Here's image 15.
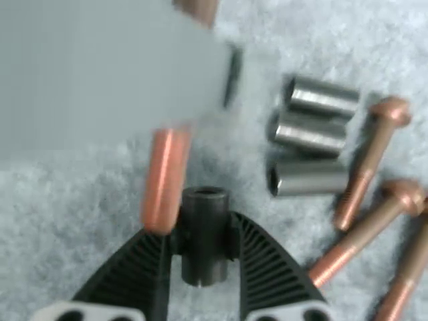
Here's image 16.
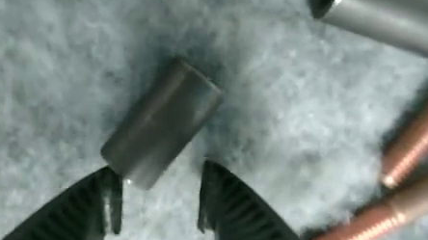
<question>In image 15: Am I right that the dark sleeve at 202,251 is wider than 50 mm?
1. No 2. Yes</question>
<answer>1. No</answer>
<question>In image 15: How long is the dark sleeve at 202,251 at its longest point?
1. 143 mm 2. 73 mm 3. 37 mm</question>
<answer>3. 37 mm</answer>
